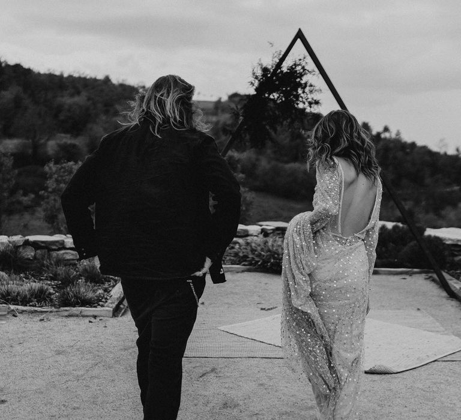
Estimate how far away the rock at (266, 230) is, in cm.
1127.3
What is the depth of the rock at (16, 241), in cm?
890.6
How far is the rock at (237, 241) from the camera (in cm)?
1078.1
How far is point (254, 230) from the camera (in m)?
11.13
